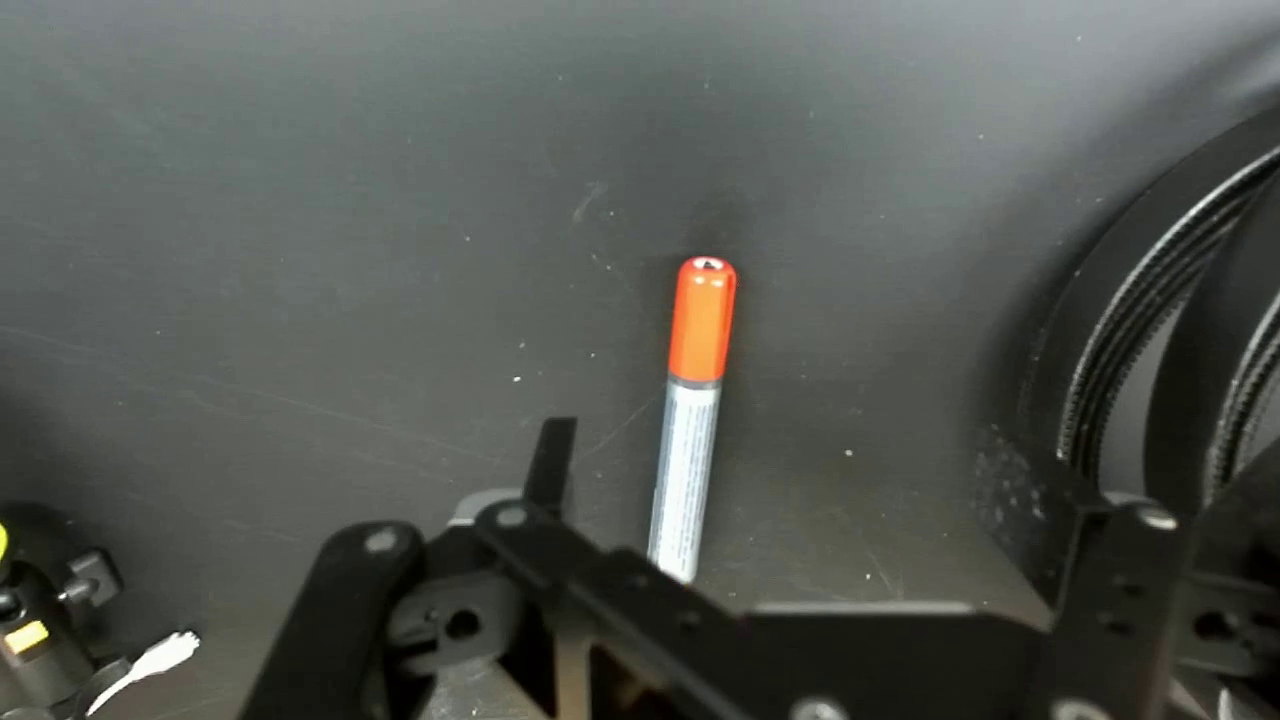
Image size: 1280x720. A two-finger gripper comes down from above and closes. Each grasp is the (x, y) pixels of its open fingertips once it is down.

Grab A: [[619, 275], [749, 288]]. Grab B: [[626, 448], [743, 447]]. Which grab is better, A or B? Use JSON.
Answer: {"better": "B", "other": "off_balance"}

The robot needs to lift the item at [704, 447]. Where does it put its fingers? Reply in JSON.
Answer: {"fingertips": [[631, 414], [745, 423]]}

